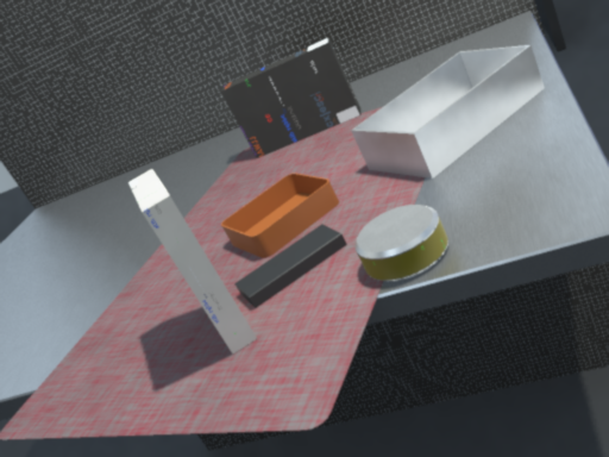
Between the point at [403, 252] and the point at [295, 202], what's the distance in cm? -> 30.4 cm
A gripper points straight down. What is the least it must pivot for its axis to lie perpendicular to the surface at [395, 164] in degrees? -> 90°
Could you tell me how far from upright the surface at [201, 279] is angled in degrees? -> 0°
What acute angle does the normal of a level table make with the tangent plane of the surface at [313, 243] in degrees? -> 89°
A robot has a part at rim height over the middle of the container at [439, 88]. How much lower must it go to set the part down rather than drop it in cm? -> 5.6 cm
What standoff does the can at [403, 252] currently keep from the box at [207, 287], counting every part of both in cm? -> 12.3 cm
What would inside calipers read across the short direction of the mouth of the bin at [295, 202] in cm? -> 9.7 cm
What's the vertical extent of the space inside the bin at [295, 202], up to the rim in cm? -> 3.0 cm
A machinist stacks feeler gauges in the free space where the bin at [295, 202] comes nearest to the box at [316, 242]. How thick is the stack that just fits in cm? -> 3.8 cm
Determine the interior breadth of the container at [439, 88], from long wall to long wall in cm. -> 11.5 cm
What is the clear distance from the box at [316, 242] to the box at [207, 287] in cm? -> 1.1 cm
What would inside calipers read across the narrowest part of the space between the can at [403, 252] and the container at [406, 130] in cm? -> 11.0 cm
